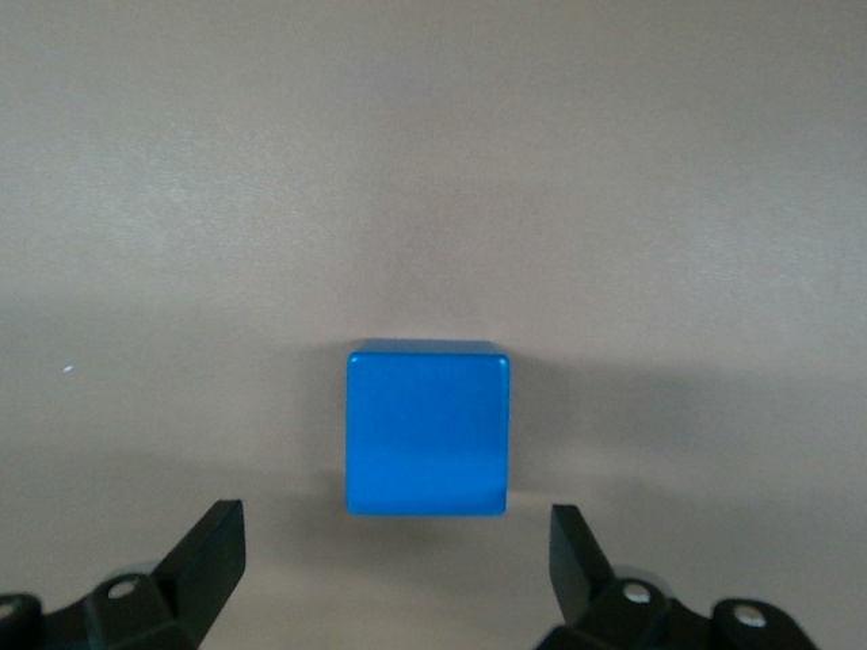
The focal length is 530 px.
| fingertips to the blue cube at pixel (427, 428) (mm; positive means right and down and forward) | (+8, -31, -6) |
